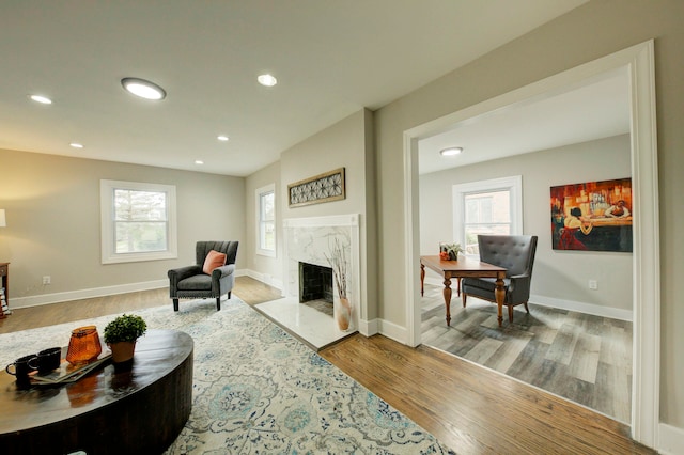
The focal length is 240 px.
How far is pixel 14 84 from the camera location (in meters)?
2.06

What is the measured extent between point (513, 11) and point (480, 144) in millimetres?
2164

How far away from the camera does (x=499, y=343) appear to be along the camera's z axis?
2.48m

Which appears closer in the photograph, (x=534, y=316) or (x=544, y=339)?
(x=544, y=339)

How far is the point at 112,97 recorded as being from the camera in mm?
2322

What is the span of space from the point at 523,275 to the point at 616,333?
977 millimetres

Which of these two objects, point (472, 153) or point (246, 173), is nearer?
point (472, 153)

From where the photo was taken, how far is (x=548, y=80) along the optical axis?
61.2 inches

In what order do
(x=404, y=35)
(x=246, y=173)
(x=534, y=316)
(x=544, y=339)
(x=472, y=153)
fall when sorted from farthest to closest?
(x=246, y=173) > (x=472, y=153) > (x=534, y=316) > (x=544, y=339) > (x=404, y=35)

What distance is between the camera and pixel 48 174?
13.0 ft

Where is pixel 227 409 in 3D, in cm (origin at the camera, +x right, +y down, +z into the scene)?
(-76, 121, 162)

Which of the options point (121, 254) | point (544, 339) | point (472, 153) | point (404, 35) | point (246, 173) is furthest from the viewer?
point (246, 173)

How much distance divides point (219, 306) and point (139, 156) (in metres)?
2.99

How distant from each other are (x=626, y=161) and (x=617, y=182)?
0.26 meters

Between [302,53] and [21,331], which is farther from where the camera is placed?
[21,331]

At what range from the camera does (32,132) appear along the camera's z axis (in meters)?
3.10

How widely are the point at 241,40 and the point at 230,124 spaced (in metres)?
1.50

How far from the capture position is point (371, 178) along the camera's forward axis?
2664 mm

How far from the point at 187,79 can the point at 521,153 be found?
14.8ft

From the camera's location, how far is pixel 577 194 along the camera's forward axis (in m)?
3.41

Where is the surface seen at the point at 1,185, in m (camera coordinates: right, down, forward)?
(-5.15, -0.64, 3.69)

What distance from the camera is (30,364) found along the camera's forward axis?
1267 millimetres

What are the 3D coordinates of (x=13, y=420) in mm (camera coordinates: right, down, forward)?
(-1359, 798, 1010)
